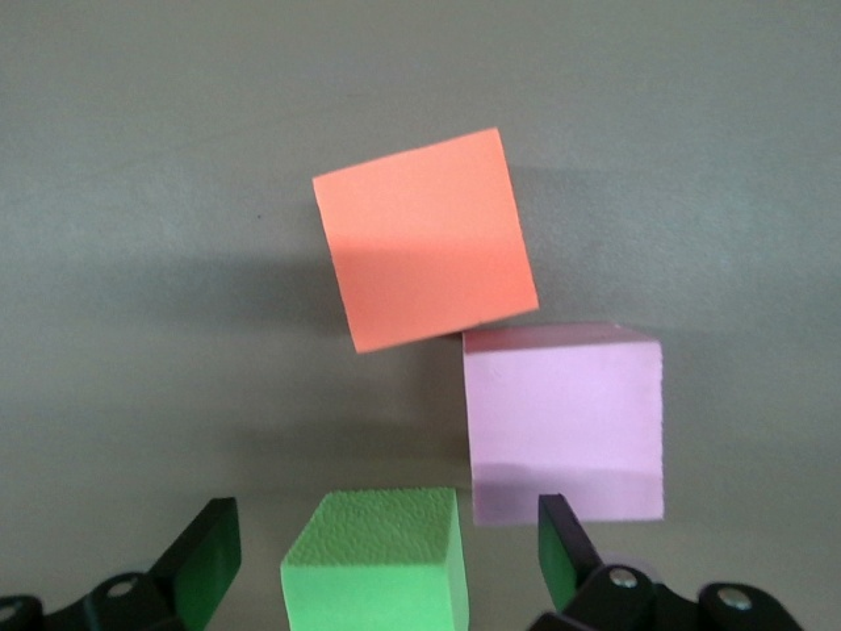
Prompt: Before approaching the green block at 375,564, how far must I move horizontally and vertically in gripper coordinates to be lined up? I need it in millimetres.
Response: left 6 mm and down 27 mm

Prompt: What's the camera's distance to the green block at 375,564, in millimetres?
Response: roughly 176 mm

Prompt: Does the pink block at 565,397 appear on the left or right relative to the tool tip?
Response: right

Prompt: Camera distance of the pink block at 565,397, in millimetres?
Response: roughly 164 mm

